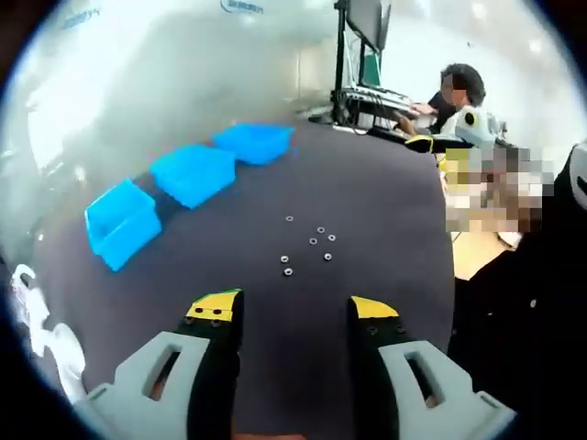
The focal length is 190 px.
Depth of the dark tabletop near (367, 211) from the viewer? 29.0 cm.
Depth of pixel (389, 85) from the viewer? 236.1 cm.
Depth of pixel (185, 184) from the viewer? 25.5 cm.
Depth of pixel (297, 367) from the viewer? 12.7 cm.
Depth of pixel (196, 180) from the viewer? 26.9 cm.
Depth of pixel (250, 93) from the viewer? 66.7 cm.
